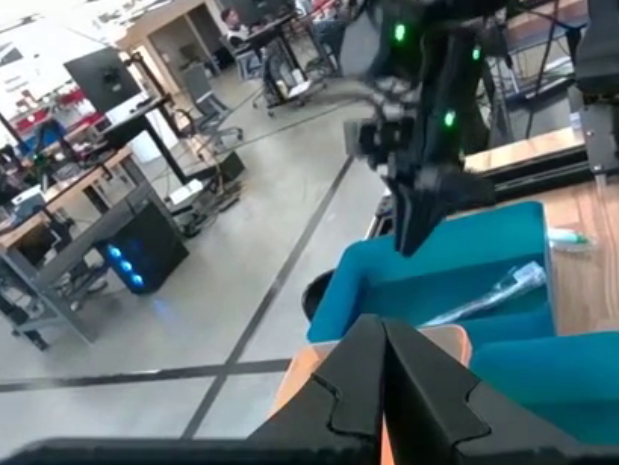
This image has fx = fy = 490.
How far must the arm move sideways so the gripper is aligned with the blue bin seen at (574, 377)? Right: 17.9 centimeters.
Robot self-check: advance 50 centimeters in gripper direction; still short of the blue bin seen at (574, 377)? No.
